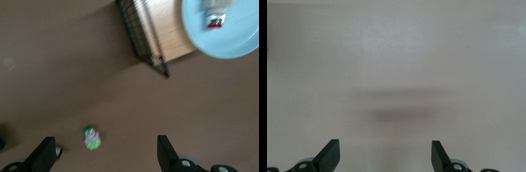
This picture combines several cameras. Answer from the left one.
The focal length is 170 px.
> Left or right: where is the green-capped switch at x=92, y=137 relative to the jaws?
left
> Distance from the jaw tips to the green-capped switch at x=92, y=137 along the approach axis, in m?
0.323 m
